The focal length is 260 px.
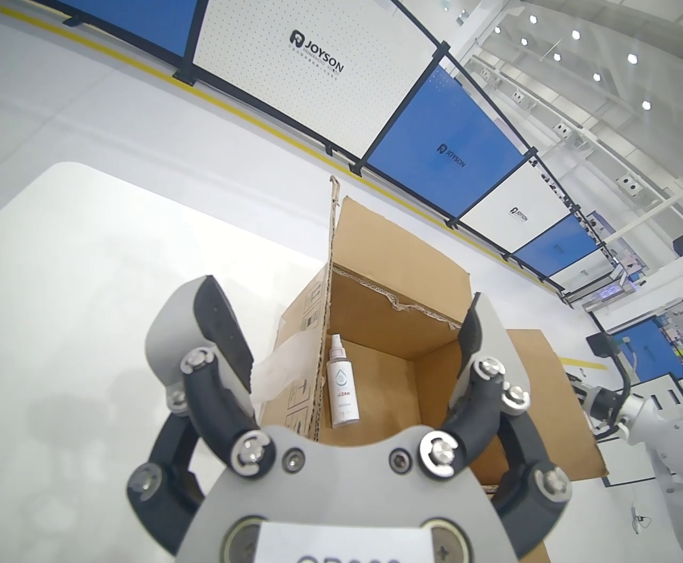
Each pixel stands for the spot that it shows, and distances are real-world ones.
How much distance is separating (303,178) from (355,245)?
67.60 inches

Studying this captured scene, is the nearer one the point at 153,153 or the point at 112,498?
the point at 112,498

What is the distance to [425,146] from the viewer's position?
7.870 ft

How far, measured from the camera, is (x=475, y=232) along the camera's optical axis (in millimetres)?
3494

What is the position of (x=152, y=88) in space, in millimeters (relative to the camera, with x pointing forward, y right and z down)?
(1458, -1206, -1187)

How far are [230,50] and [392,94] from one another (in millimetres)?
1214

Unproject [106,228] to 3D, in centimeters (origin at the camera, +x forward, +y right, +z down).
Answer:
(34.4, -34.3, -7.6)

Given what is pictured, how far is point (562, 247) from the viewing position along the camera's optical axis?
3959 millimetres

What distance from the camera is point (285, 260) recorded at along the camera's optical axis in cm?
50.7

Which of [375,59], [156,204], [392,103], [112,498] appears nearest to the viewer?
[112,498]

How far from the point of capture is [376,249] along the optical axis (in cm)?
38.4

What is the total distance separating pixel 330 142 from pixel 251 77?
29.86 inches

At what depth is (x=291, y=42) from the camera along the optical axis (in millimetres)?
1642

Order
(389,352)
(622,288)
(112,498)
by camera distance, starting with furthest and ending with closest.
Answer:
(622,288)
(389,352)
(112,498)

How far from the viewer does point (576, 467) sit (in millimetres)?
306

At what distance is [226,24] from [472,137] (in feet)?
7.11

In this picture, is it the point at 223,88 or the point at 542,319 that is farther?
the point at 542,319

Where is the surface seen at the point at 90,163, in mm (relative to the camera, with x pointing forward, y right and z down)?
(1003, -1096, -503)

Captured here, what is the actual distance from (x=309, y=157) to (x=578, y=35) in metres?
6.96

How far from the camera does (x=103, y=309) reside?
294 mm

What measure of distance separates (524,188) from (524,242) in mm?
1121

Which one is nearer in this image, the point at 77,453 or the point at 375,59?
the point at 77,453

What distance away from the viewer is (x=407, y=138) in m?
2.32
